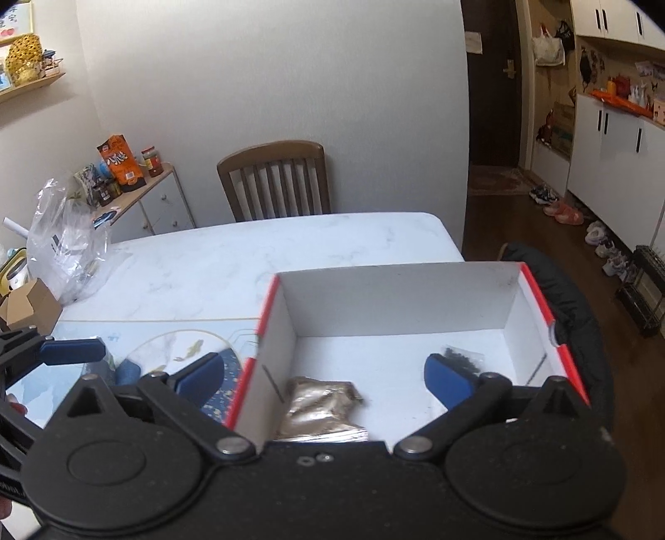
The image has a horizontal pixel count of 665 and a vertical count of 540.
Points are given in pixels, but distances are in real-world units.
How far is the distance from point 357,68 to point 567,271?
1563 millimetres

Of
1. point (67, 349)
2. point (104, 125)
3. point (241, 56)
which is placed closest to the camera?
point (67, 349)

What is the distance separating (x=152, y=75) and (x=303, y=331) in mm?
1312

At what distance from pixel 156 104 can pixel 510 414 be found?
4.909ft

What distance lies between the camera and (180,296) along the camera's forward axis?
51.6 centimetres

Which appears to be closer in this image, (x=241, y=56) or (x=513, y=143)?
(x=241, y=56)

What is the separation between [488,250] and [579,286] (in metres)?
0.620

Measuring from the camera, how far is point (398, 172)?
47.58 inches

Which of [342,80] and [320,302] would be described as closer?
[320,302]

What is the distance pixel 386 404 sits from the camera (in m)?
0.312

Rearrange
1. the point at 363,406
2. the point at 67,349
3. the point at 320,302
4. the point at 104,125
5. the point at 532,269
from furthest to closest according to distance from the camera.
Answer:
the point at 104,125
the point at 532,269
the point at 320,302
the point at 363,406
the point at 67,349

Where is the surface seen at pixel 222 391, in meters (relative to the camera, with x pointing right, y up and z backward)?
(-0.127, -0.134, -0.354)

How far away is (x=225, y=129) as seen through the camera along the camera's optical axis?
1127 millimetres

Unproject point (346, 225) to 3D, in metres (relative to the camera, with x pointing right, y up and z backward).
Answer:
(0.041, 0.117, -0.613)

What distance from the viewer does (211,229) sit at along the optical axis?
0.695 m

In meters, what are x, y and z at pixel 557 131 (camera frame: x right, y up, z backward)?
(1.881, 1.232, -1.746)

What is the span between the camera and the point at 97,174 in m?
1.068

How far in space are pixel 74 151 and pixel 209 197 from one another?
28.34 inches

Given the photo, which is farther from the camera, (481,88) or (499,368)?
(481,88)

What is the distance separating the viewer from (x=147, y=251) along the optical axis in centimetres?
68.1

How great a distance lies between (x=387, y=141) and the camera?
3.697 ft

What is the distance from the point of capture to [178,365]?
0.395 metres

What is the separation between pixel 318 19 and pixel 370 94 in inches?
14.33
